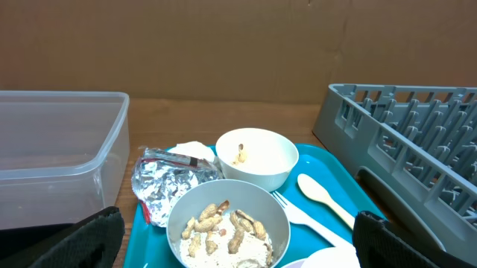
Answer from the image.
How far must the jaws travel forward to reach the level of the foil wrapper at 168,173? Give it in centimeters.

16.9

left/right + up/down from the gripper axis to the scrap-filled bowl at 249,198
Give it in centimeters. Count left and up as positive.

[-1.2, -12.0]

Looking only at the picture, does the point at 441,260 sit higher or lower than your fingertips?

lower

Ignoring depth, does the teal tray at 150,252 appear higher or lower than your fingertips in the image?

lower

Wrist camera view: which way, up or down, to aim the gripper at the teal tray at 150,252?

down

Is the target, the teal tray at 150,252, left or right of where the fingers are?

left

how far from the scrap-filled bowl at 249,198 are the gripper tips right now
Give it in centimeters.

19.5

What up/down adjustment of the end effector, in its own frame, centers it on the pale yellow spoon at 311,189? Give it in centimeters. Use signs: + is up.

-14.6

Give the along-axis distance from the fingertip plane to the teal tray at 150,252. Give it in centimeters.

10.0

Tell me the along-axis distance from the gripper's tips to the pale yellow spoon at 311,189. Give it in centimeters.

20.1

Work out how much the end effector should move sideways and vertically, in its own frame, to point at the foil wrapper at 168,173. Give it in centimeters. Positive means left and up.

[8.5, -9.8]

